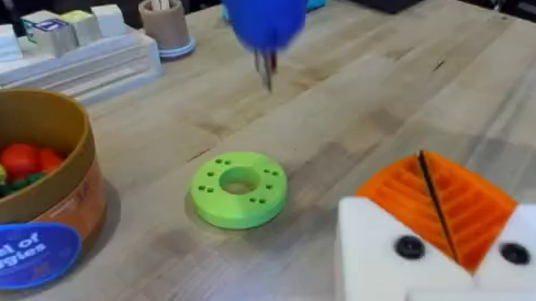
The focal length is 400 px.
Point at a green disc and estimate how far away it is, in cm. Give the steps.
Location: (238, 182)
Edges: (190, 190), (287, 190)
Apparent span = 287 - 190 = 97 px
Physical span: about 8.7 cm
Depth = focal length * physical span / apparent span = 400 * 8.7 / 97 = 35.9 cm
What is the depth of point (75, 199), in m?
0.278
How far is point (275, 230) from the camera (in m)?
0.356
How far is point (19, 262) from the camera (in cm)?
26.5
